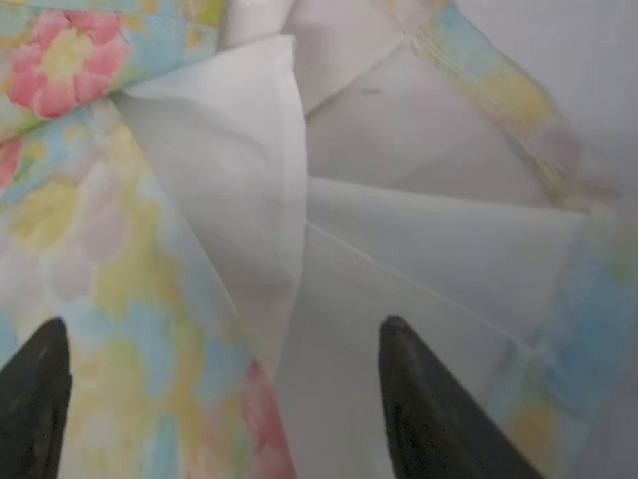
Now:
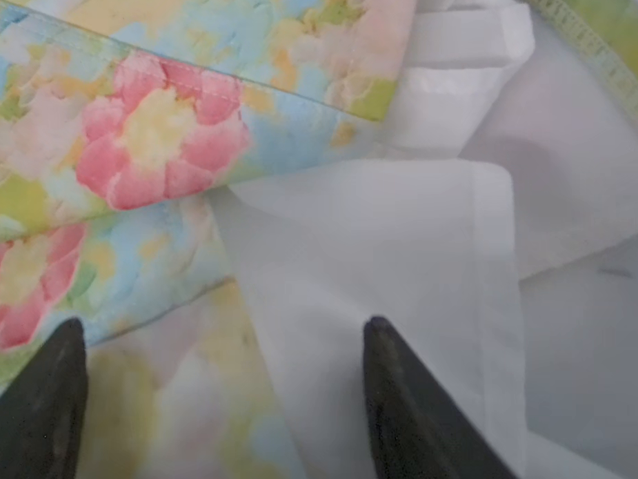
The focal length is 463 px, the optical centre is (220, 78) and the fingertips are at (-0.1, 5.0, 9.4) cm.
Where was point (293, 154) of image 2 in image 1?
[161, 56]
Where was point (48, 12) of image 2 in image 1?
out of view
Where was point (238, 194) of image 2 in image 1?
[131, 94]
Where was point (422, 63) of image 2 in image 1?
out of view
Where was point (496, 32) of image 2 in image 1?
out of view
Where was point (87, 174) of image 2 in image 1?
[17, 96]
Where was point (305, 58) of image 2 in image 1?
out of view
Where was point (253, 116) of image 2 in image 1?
[131, 34]
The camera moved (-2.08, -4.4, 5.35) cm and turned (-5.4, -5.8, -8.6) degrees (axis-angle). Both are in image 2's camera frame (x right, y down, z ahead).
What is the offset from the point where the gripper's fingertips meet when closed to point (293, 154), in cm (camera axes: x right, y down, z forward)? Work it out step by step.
Match in image 1: (161, 56)
Lens distortion: small
With the camera's turn undone = (161, 56) rotated by (5.4, 5.8, 8.6) degrees = (215, 7)
Disparity in y = 7 - 154 = -147 px
Pixels from centre = 7 - 78 = -71 px
Depth = (focal length × move down - pixels from centre × move ahead) / disparity = (463 × (-4.4) - (-71) × 5.35) / (-147) = (-2037.2 - (-379.85)) / (-147) = -1657.35 / (-147) = 11.3 cm
Right of the camera = (x - centre x) × depth / focal length = (293 - 220) × 11.3 / 463 = 1.8 cm
Down from the camera = (y - centre y) × depth / focal length = (154 - 78) × 11.3 / 463 = 1.9 cm
Offset = (right, down, depth) - fingertips = (1.8, 1.9, 11.3) - (-0.1, 5.0, 9.4) = (1.9, -3.1, 1.9) cm
Between the fingers? no
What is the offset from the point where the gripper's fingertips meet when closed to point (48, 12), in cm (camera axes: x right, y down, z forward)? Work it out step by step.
Match in image 1: out of view, so can't triangulate
Depth by eye ≈ 14.2 cm
Right of the camera = (x - centre x) × depth / focal length = (48 - 220) × 14.2 / 463 = -5.3 cm
Down from the camera = (y - centre y) × depth / focal length = (12 - 78) × 14.2 / 463 = -2.0 cm
Offset = (right, down, depth) - fingertips = (-5.3, -2.0, 14.2) - (-0.1, 5.0, 9.4) = (-5.2, -7.0, 4.8) cm
Between the fingers? no
